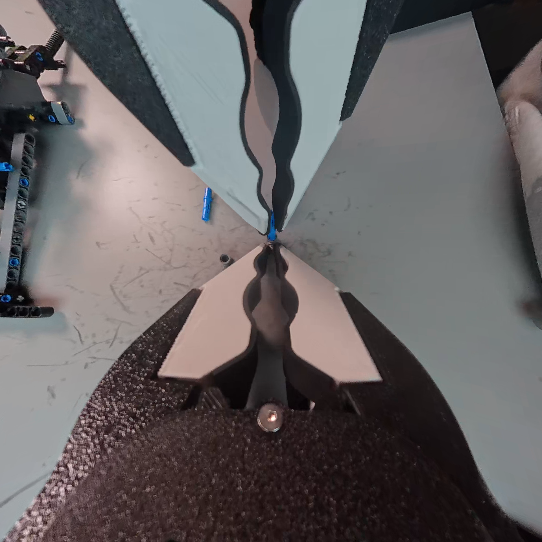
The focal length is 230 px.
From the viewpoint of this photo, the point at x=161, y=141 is 7.2 centimeters away.
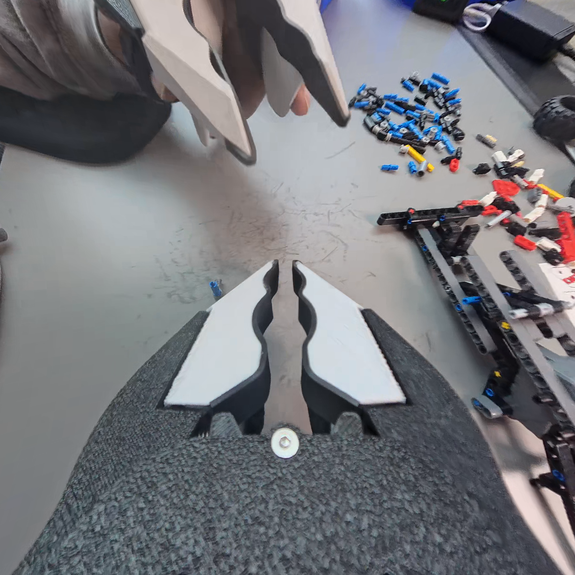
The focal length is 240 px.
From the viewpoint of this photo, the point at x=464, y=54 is 34.9 centimeters away.
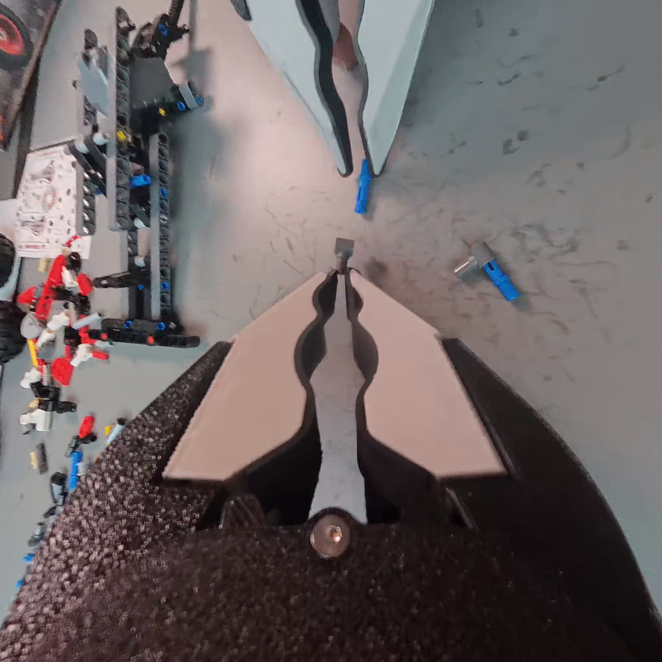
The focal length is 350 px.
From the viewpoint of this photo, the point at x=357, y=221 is 16.2 centimeters away.
